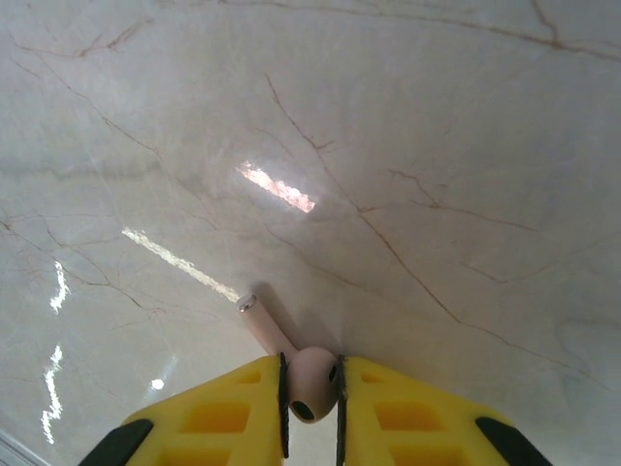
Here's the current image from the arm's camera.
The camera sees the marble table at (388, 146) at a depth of 0.067 m.
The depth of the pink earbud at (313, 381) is 0.087 m.
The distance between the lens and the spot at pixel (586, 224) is 0.062 m.
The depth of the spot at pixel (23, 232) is 0.118 m.
